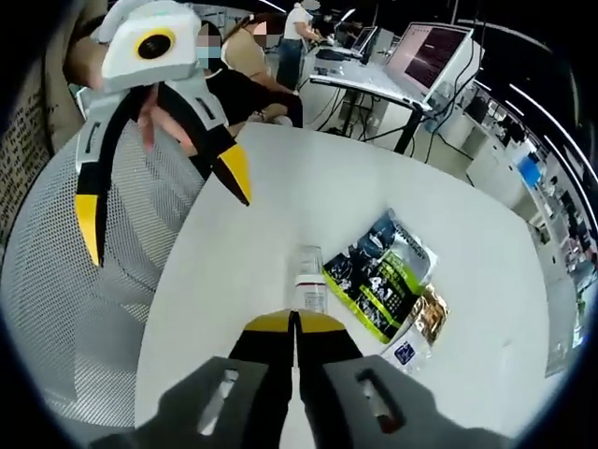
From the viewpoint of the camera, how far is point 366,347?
6.56 inches

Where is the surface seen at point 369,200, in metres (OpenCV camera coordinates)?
(0.110, -0.035, 0.288)

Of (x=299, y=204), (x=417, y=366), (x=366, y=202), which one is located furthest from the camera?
(x=366, y=202)

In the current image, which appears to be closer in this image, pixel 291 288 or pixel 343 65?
pixel 291 288

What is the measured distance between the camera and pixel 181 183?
0.24m

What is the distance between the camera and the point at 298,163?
1.038ft

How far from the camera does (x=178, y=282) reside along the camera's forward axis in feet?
0.59

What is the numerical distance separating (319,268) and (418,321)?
0.468 ft

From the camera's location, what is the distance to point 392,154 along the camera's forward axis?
1.265 feet

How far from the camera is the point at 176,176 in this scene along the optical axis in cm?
22.8

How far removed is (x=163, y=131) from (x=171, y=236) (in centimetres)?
14.2

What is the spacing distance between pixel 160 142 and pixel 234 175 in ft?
0.49

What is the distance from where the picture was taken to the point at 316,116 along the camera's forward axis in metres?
1.57

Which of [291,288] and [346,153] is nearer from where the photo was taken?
[291,288]

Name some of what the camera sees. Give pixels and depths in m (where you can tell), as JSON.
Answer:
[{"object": "bottle", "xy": [310, 269], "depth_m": 0.206}, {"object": "grey mesh chair", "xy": [84, 309]}, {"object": "sachets", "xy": [383, 276], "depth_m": 0.212}, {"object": "table", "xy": [280, 187], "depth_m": 0.278}]

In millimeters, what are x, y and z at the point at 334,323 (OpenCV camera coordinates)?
(20, 53, 93)

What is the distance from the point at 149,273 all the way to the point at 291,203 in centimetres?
21.3

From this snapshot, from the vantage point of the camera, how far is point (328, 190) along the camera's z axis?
0.29 m
